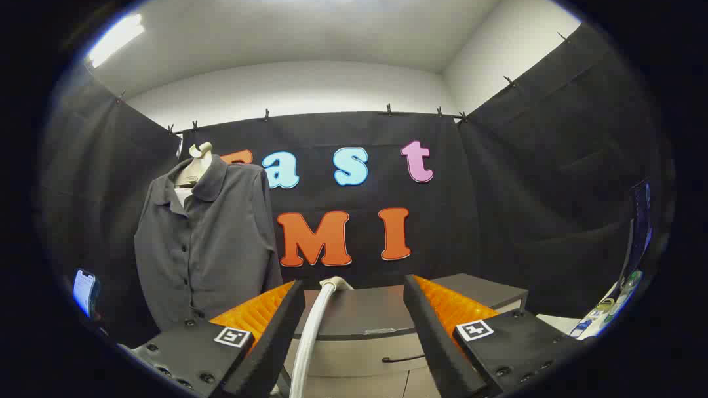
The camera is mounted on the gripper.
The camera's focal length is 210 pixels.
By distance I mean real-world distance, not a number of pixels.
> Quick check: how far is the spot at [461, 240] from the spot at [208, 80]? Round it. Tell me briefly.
Roughly 3.2 meters in a straight line.
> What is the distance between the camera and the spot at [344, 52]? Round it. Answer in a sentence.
I'd say 1.9 meters.
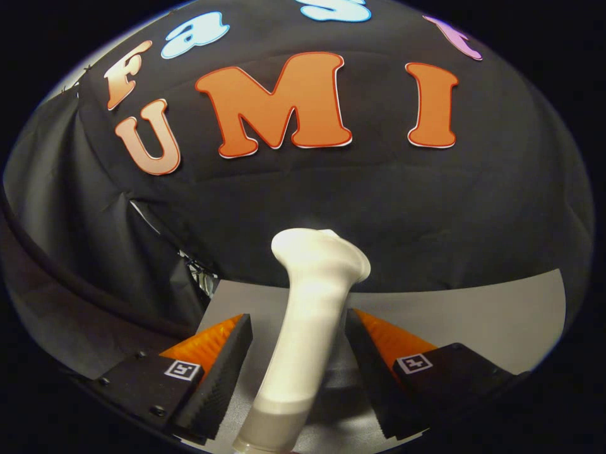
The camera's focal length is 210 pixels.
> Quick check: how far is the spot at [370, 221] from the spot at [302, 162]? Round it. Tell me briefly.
Roughly 0.4 meters in a straight line.
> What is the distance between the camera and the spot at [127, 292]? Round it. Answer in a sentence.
I'd say 0.8 meters.
